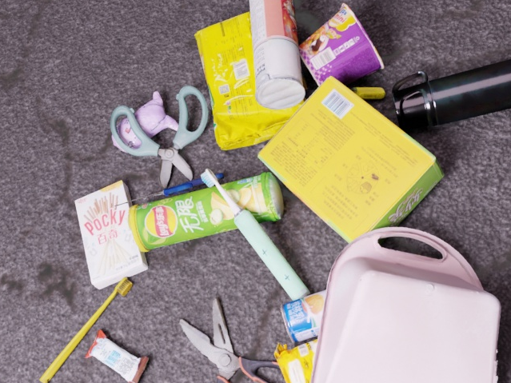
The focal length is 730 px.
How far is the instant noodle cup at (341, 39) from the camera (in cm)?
110.0
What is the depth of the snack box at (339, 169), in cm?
101.1
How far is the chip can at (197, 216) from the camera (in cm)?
106.0
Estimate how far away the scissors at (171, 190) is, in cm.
108.2
